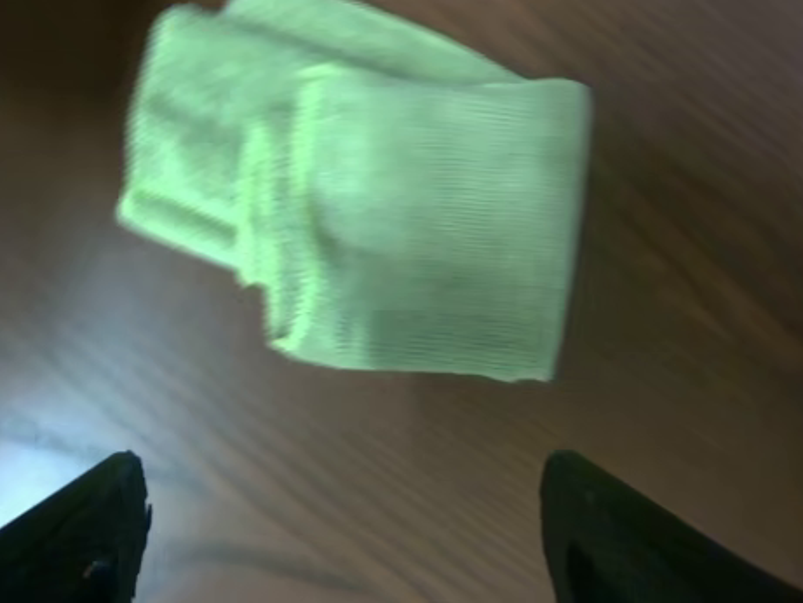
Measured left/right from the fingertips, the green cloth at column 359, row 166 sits 8 mm to the right.
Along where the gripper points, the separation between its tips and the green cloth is 135 mm.
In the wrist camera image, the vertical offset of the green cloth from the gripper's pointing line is 25 mm up.
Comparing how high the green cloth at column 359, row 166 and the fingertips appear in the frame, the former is higher.
